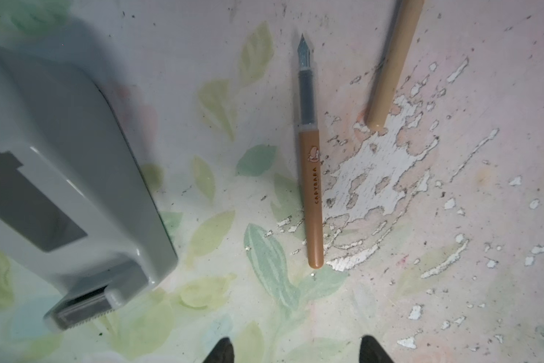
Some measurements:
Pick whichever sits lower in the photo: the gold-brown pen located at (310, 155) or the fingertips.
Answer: the fingertips
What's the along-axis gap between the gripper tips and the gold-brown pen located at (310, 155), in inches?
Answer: 2.9 inches
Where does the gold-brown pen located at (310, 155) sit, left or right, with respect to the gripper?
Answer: right
